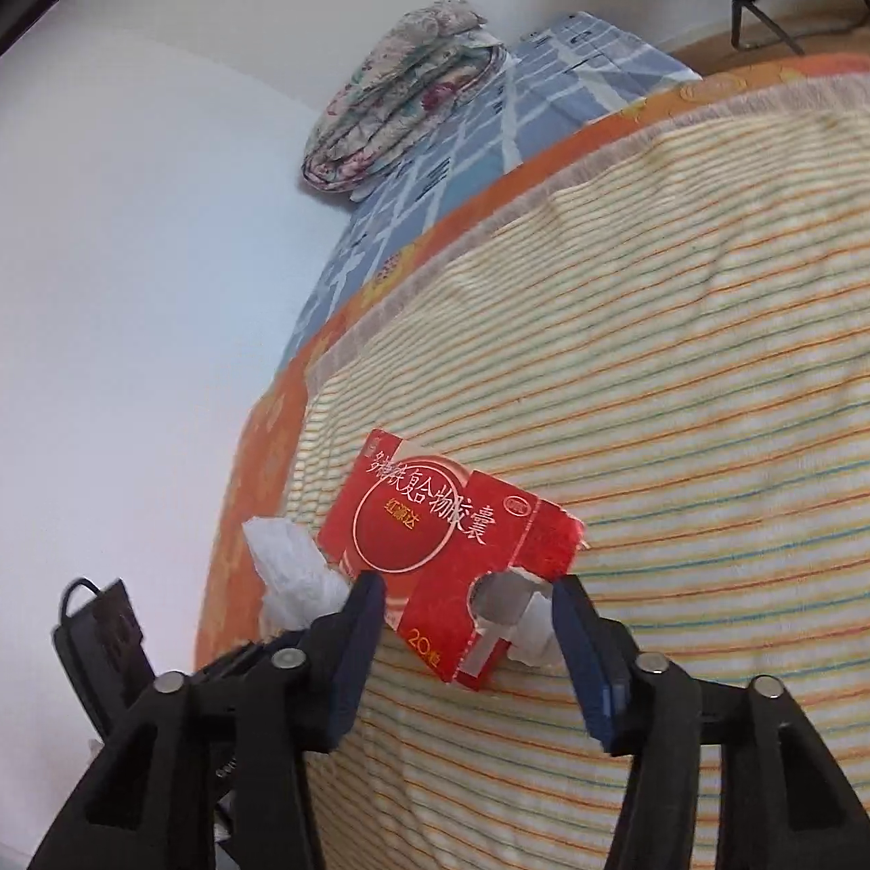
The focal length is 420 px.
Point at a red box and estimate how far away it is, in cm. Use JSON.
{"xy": [433, 524], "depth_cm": 16.5}
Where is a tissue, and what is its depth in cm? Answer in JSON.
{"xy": [306, 591], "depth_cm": 18.7}
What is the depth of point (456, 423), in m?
0.218
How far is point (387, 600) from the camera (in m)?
0.164
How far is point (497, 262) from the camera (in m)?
0.244
